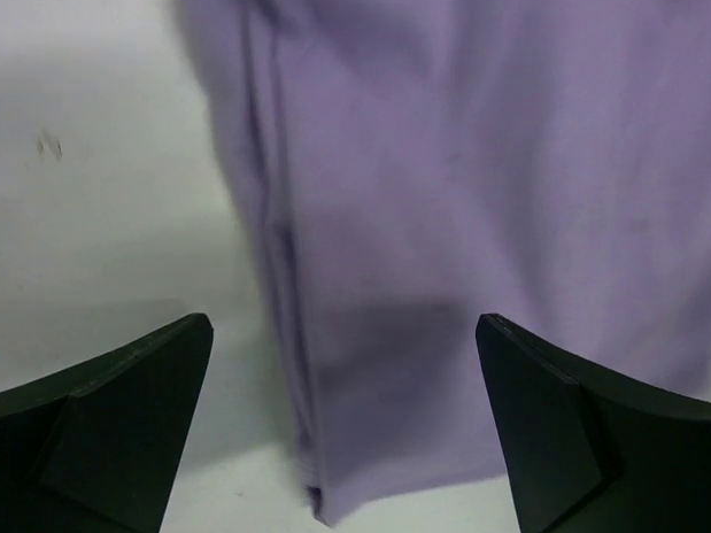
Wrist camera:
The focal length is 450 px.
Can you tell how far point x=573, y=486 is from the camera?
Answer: 8.3cm
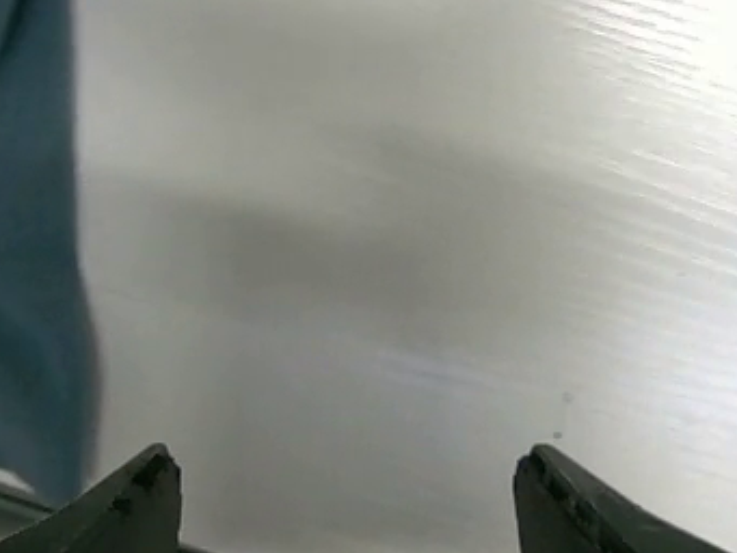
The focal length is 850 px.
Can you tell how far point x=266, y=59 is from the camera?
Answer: 17.7cm
